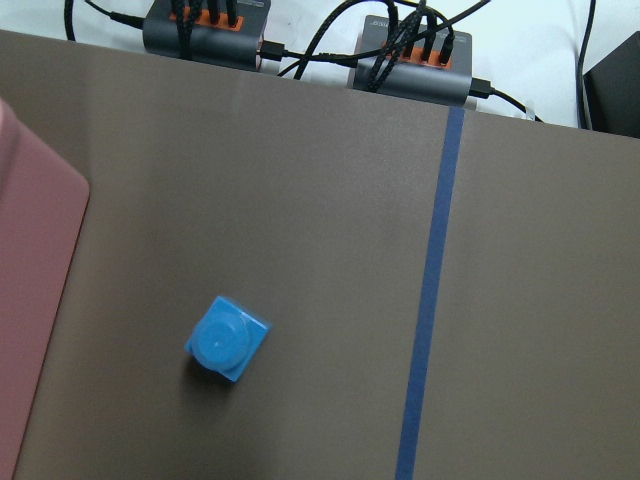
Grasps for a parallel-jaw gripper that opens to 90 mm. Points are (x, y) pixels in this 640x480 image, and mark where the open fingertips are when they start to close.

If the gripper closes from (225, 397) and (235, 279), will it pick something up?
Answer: Yes

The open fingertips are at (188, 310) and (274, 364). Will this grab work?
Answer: Yes

